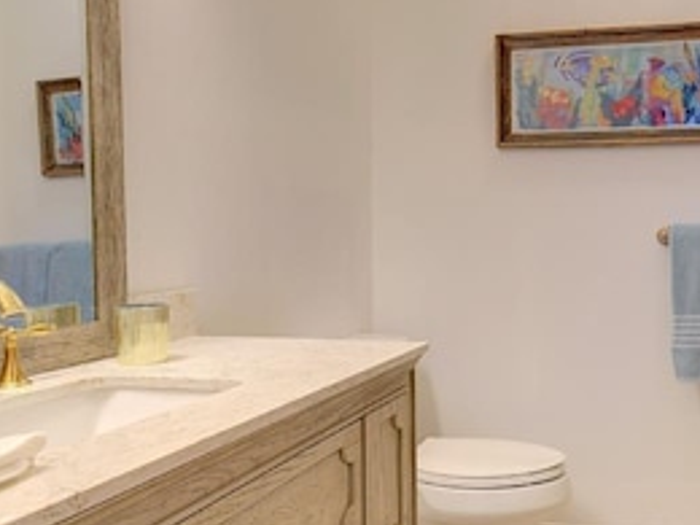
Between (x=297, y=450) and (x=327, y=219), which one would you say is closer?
(x=297, y=450)

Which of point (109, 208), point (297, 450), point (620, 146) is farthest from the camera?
point (620, 146)

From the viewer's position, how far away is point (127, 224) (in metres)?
1.54

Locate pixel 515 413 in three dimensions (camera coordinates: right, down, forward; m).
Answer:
(0.56, 0.50, 2.34)

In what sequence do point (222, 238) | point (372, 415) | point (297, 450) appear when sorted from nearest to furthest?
1. point (297, 450)
2. point (372, 415)
3. point (222, 238)

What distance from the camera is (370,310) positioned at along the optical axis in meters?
2.53

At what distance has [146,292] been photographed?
158 cm

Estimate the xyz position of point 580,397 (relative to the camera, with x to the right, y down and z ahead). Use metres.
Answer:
(0.76, 0.44, 2.24)

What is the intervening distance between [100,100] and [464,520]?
1.27 meters

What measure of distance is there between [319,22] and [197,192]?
75 centimetres

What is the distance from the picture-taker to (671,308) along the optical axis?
2053mm

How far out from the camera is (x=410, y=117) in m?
2.46

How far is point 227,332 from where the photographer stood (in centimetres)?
180

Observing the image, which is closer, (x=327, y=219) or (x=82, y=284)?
(x=82, y=284)

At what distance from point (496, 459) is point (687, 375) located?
0.63 meters

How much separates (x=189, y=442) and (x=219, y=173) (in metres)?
1.04

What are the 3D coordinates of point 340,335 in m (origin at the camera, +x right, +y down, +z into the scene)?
(0.00, 0.22, 2.27)

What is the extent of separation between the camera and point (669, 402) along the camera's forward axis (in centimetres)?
211

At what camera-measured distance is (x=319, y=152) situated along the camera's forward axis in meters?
2.19

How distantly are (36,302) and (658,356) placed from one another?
167 centimetres

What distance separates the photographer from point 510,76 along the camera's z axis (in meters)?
2.27

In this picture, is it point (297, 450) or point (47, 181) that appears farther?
point (47, 181)

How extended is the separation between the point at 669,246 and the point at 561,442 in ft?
2.42
